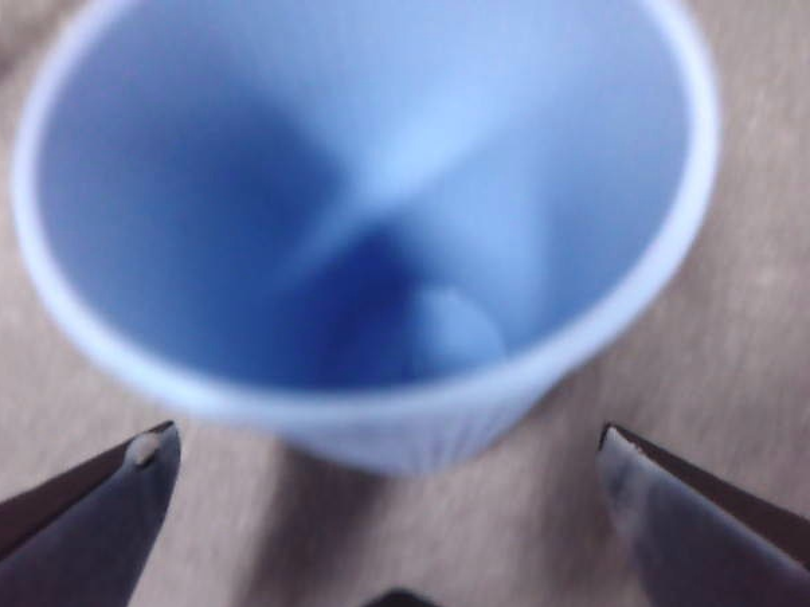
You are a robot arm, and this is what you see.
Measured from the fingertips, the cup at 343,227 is 2.0 in away.
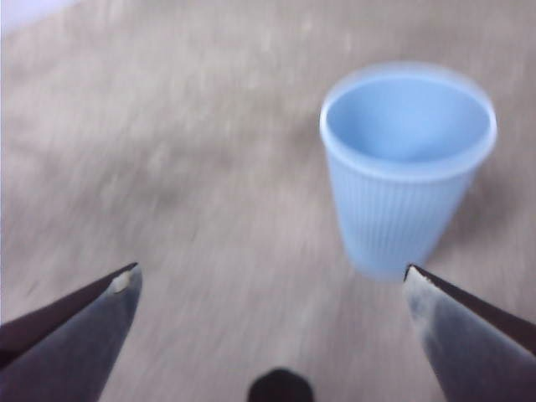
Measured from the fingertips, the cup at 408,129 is 5.7 in away.
